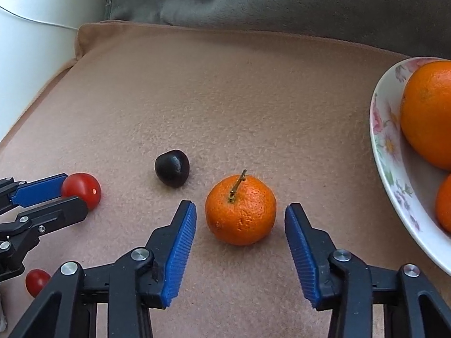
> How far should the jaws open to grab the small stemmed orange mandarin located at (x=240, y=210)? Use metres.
0.036
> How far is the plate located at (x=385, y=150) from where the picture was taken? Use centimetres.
11.5
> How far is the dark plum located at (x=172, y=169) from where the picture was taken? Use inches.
5.9
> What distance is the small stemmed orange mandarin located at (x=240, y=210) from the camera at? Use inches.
4.3
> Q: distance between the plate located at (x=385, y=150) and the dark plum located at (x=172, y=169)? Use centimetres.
12.7
